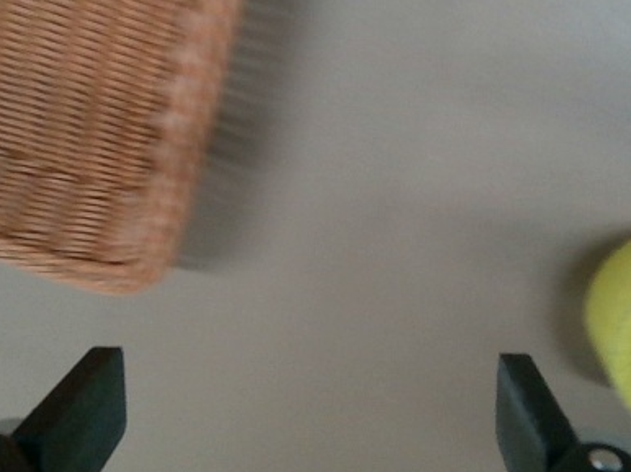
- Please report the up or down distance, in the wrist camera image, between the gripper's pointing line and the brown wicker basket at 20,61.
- up: 3.7 inches
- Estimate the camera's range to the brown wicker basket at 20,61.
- 14.6 inches
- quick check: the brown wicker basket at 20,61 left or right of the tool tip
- left
